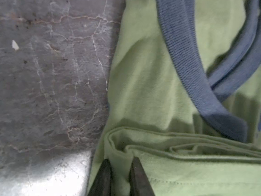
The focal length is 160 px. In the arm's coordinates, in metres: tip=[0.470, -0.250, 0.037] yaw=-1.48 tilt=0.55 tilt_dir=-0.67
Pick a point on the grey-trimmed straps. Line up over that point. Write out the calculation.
Grey-trimmed straps: pixel (175, 21)
Going straight down, the gripper lands at: (119, 173)
Offset right in the picture ≈ 0.043 m
Offset up in the picture ≈ 0.089 m
Picture right, in the arm's axes = (cos(yaw), sin(yaw)) = (cos(-1.48), sin(-1.48)) = (0.091, -0.996)
Picture up, in the arm's axes = (-sin(yaw), cos(yaw)) = (0.996, 0.091)
Move = offset right * picture right + offset up * picture up = 0.043 * (0.091, -0.996) + 0.089 * (0.996, 0.091) = (0.093, -0.035) m
Goal = tip + move = (0.470, -0.250) + (0.093, -0.035) = (0.563, -0.285) m
Length of the move = sqrt(0.093^2 + (-0.035)^2) = 0.099 m
Lined up to begin with (within 0.02 m)? 0.099 >= 0.02, so no
